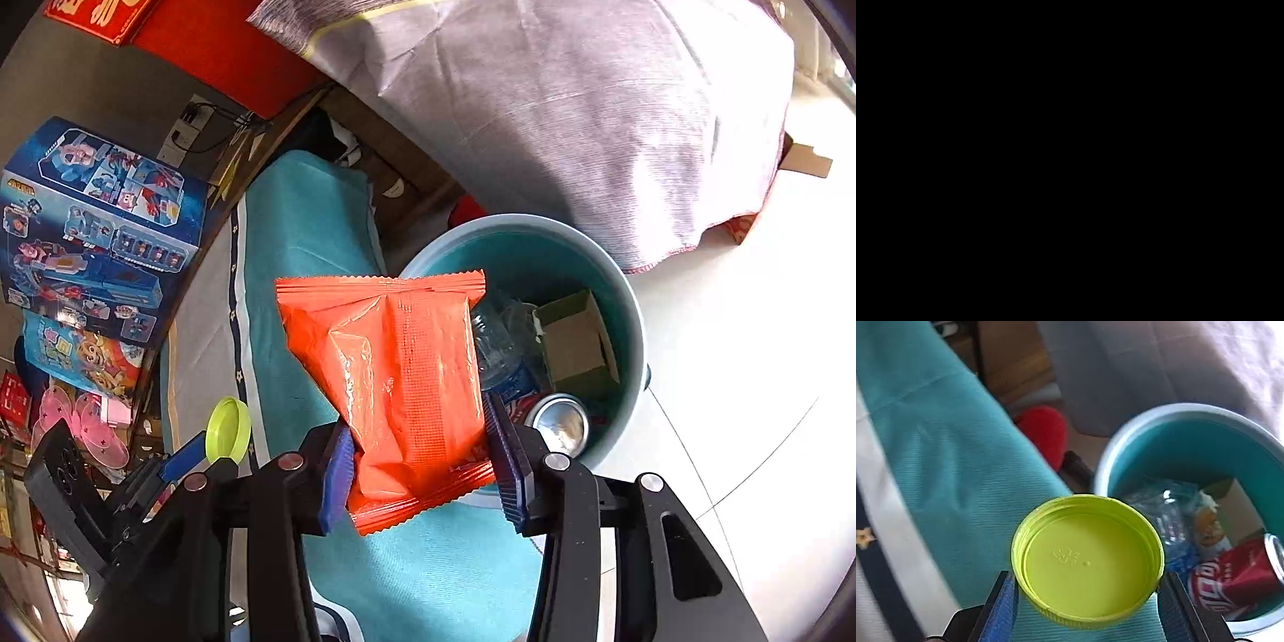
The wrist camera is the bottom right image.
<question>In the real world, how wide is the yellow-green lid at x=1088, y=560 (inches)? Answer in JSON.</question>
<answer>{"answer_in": 2.2}</answer>
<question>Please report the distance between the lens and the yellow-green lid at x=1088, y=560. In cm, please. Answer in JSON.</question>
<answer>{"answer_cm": 12.9}</answer>
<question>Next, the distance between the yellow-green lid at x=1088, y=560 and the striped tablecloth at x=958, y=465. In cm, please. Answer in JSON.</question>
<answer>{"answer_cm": 14.6}</answer>
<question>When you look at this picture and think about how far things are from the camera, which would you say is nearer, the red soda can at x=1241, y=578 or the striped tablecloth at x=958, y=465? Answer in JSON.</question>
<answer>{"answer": "striped tablecloth"}</answer>
